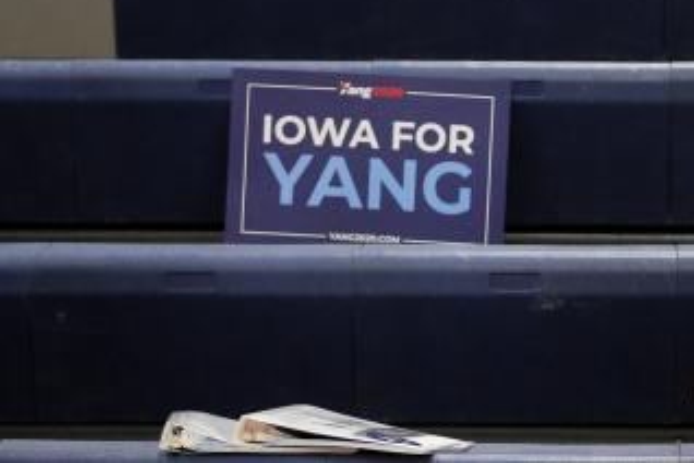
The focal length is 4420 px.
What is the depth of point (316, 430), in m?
4.801
